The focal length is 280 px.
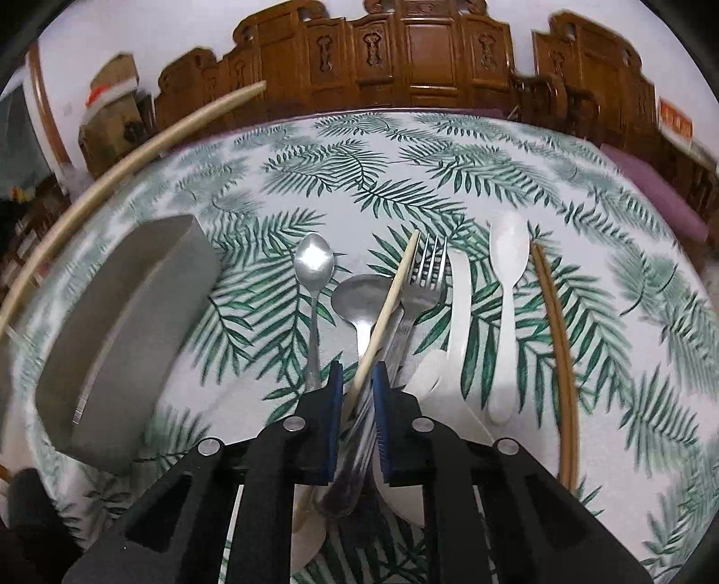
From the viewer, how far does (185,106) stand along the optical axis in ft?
3.700

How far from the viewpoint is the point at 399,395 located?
9.8 cm

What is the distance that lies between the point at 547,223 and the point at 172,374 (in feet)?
1.098

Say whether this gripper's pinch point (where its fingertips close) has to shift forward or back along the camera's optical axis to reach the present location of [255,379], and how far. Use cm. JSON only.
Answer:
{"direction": "forward", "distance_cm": 2.3}

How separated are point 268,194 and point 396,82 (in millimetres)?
1028

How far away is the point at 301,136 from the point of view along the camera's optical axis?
44.8 cm

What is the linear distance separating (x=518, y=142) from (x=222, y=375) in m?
0.507

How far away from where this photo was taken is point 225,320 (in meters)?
0.182

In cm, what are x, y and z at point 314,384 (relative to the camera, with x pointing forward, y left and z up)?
(14.6, 2.4, -4.5)

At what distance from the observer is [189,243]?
0.173 metres

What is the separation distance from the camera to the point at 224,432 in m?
0.132

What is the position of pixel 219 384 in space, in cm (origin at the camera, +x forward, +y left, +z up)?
(15.2, 8.6, -5.1)

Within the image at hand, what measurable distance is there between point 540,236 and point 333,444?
0.750ft

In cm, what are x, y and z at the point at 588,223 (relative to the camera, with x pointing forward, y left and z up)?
(20.2, -23.8, 8.2)

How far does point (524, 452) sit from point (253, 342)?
159 millimetres

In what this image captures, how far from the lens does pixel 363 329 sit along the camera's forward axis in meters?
0.159

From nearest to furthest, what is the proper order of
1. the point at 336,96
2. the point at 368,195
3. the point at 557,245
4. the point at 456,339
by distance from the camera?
the point at 456,339
the point at 557,245
the point at 368,195
the point at 336,96

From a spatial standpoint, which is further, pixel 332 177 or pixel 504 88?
pixel 504 88

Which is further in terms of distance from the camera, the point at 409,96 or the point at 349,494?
the point at 409,96

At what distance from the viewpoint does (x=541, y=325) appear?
14.7 centimetres

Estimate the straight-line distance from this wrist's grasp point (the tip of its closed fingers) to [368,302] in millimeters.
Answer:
57

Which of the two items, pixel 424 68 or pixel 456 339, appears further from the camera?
pixel 424 68

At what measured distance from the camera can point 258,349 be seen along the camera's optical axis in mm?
165

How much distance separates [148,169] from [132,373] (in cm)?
96.6

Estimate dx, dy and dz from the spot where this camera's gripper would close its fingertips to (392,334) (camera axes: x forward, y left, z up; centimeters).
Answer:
(2.3, -1.8, 1.9)

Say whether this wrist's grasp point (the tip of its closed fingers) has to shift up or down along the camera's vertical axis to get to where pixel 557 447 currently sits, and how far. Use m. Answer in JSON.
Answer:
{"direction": "down", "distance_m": 0.038}

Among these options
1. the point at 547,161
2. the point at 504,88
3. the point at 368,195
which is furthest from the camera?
the point at 504,88
